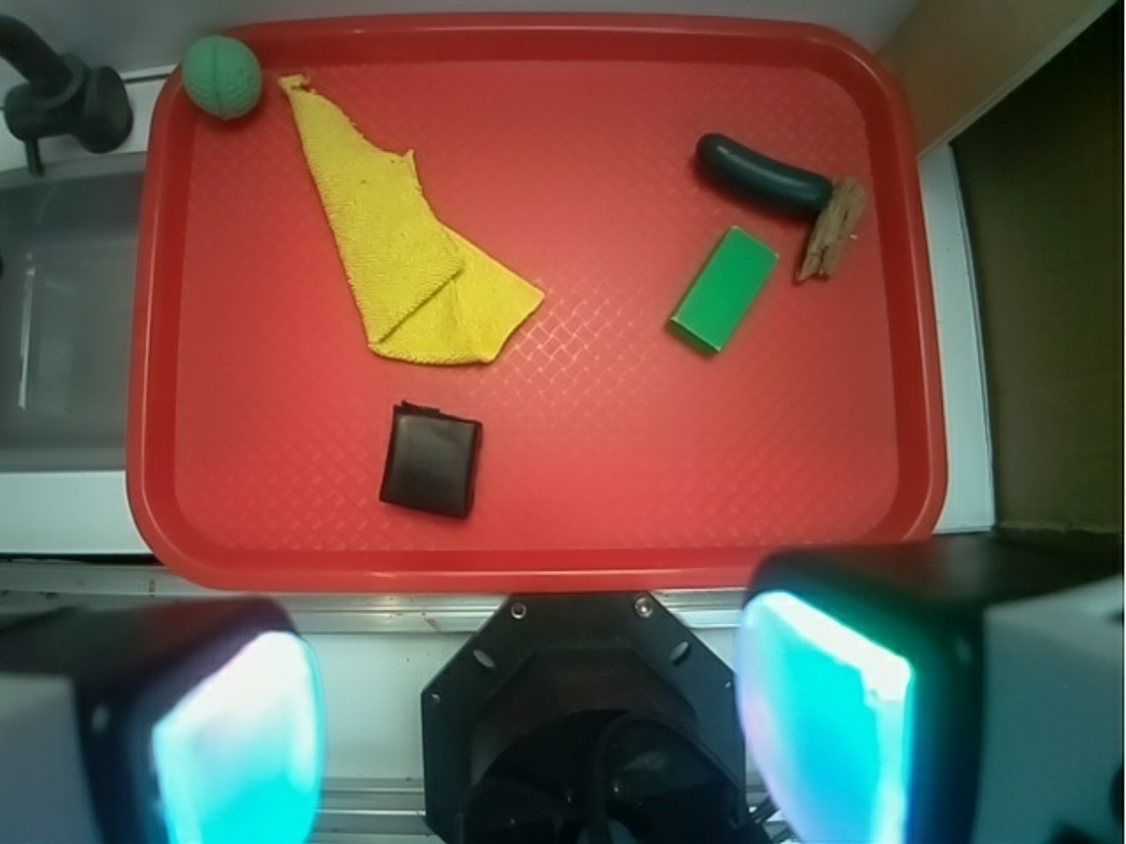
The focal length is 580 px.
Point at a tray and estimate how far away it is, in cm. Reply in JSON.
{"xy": [704, 509], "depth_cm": 28.8}
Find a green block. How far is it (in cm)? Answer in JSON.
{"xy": [723, 289], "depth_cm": 28.7}
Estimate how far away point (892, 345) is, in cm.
29.5
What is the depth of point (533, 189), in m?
0.299
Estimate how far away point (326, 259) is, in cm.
29.6
